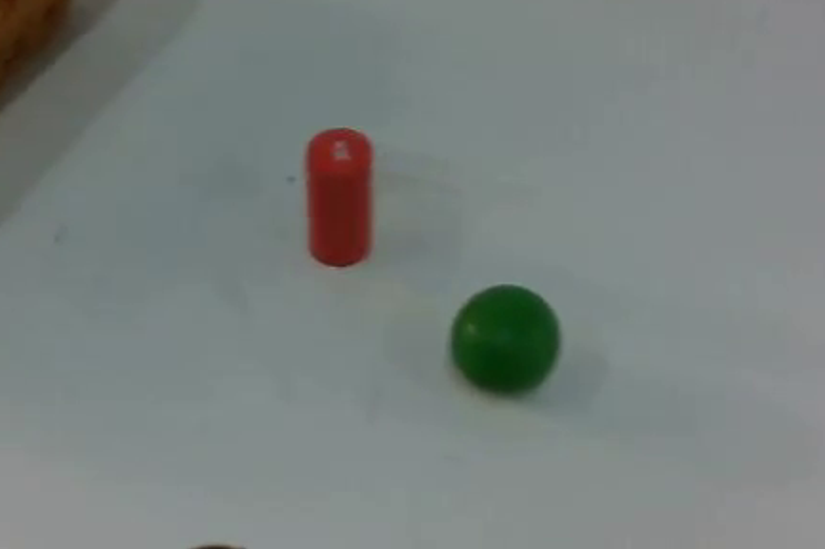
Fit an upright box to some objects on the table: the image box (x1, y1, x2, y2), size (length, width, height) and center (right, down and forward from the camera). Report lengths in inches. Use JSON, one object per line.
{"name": "green ball", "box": [450, 286, 560, 395], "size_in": [1.6, 1.3, 1.4], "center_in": [1.4, 1.2, 18.6]}
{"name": "red cylinder", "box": [307, 130, 373, 267], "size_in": [1.0, 0.9, 2.5], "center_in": [-1.3, -1.1, 19.9]}

